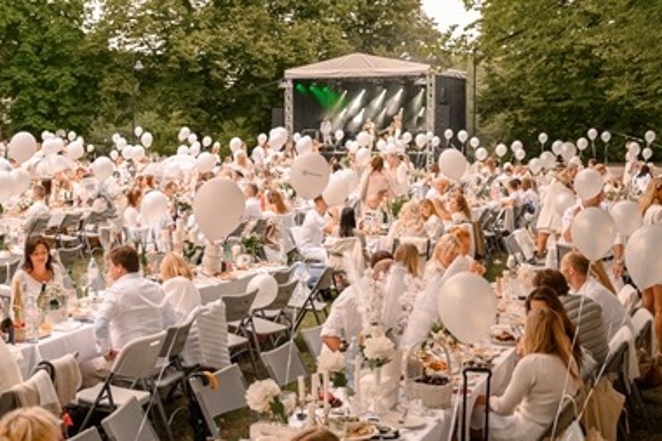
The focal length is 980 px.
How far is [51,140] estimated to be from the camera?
20.4 m

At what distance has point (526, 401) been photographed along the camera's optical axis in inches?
257

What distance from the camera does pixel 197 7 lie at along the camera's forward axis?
35.5 metres

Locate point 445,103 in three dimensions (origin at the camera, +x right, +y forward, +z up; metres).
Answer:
(3.74, 32.72, 3.88)

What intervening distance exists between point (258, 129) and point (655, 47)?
83.0ft

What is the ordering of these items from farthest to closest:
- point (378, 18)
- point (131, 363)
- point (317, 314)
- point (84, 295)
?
point (378, 18) > point (317, 314) > point (84, 295) > point (131, 363)

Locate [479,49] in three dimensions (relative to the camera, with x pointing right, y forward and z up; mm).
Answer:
(2164, 14496, 2507)

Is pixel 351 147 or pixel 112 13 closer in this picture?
pixel 351 147

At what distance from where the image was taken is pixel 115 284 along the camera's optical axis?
826 cm

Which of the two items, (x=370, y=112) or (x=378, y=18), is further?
(x=378, y=18)

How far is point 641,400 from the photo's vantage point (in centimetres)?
926

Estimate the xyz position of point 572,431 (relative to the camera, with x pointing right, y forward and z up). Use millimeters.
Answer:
(1377, 5885, -1209)

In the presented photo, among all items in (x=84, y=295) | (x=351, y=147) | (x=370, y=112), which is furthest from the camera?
(x=370, y=112)

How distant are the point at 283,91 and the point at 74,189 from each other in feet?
64.2

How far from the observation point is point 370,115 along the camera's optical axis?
33280mm

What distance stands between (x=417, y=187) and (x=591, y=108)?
66.2 ft

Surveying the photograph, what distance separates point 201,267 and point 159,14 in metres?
25.2

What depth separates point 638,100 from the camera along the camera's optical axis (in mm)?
32855

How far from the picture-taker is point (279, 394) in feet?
18.3

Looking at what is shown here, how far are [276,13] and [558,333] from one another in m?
32.2

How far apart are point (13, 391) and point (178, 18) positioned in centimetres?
3063

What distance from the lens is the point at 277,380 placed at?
734 cm

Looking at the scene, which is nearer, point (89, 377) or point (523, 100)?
point (89, 377)
